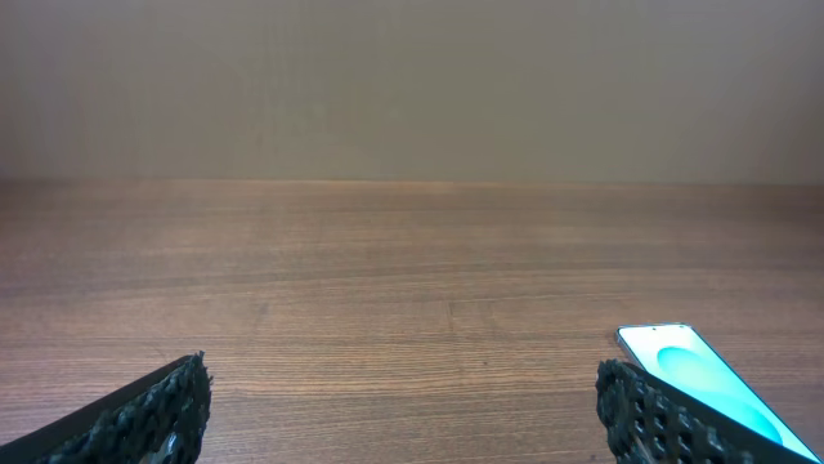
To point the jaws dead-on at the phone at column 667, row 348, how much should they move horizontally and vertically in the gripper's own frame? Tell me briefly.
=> Move the gripper 0.209 m right and 0.162 m down.
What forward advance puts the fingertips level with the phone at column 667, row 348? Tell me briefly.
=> Looks like 0.193 m.
